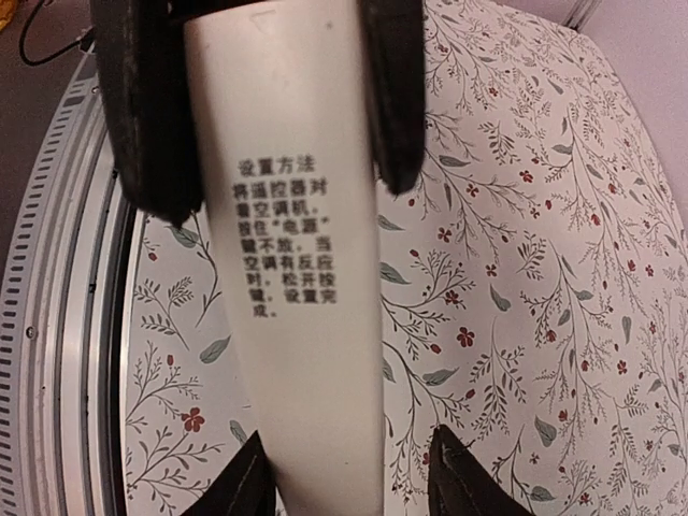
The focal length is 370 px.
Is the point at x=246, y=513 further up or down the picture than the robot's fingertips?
Down
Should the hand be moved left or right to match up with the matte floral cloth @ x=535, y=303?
Right
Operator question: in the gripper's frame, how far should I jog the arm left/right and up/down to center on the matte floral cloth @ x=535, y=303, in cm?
Right 17.8 centimetres; down 8.6 centimetres
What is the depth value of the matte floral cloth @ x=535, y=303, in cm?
31.1 centimetres
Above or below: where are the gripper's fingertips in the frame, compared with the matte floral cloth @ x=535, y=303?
Below
